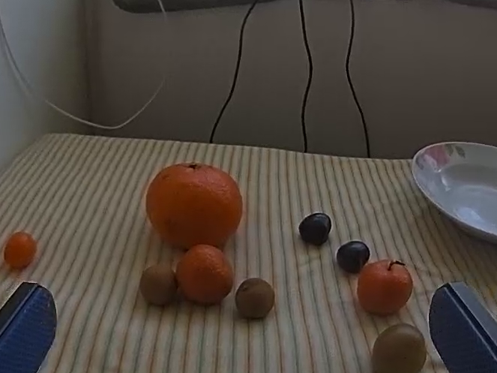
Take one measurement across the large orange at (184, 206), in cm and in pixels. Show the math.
Real size ~ 7.1 cm
Edge pixels: (145, 209), (242, 202)
Size in pixels = sqrt((242 - 145)**2 + (209 - 202)**2) = 97 px
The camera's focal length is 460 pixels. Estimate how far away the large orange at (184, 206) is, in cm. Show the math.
Distance from the camera = focal length * real size / size in pixels = 460 * 7.1 / 97 = 33.7 cm
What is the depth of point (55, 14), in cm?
51.7
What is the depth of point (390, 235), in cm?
36.5
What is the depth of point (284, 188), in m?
0.421
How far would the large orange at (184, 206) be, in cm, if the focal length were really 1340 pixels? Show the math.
Distance from the camera = focal length * real size / size in pixels = 1340 * 7.1 / 97 = 98.1 cm
